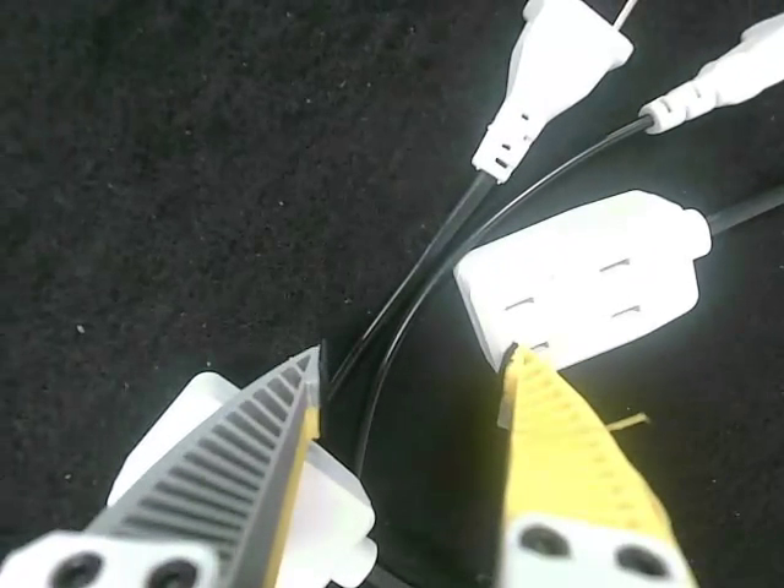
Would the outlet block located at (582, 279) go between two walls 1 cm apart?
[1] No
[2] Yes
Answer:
1
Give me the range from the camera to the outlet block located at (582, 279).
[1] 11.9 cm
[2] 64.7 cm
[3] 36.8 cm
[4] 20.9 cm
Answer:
1
